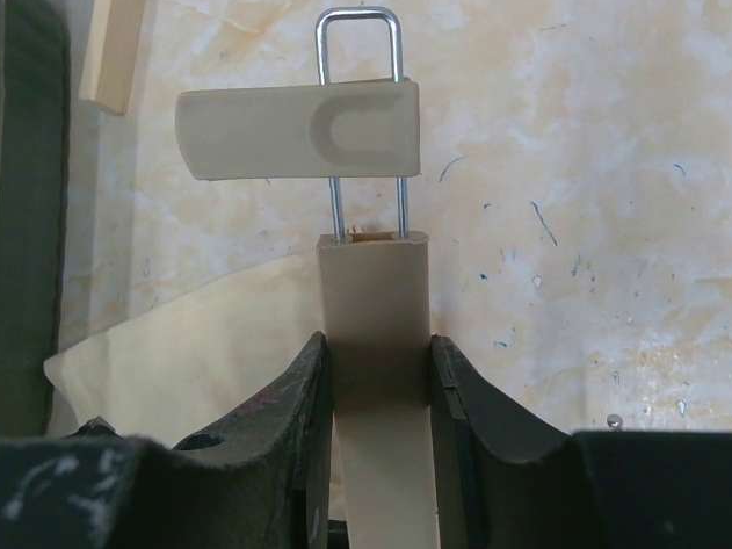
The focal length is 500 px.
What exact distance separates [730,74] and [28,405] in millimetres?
404

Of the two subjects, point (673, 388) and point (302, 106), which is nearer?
point (302, 106)

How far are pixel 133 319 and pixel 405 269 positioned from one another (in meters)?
0.230

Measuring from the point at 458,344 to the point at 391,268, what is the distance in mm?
128

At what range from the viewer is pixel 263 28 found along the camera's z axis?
296 millimetres

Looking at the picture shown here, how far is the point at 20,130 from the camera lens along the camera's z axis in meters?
0.288

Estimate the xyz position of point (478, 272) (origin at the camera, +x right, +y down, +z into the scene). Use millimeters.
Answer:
(56, -1, 246)

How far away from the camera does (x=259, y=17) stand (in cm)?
29.7

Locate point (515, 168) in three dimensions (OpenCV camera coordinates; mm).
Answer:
(75, -53, 245)

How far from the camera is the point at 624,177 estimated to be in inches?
8.99

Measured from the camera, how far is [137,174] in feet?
1.030

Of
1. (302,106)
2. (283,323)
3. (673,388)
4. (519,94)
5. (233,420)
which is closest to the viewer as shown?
(233,420)

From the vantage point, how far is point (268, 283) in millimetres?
280

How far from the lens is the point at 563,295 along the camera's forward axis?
0.232m

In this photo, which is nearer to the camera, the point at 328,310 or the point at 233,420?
the point at 233,420

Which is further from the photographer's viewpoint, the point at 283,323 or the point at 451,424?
the point at 283,323

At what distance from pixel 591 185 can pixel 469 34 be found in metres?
0.102

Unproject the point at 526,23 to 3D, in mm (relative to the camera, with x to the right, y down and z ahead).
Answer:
(82, -128, 249)

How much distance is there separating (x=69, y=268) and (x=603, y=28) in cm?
33.3

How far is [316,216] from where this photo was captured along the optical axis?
275mm

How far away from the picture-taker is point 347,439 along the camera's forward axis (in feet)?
0.460

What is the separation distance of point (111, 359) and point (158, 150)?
0.127 metres

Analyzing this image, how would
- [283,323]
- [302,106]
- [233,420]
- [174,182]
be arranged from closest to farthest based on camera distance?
[233,420] → [302,106] → [283,323] → [174,182]
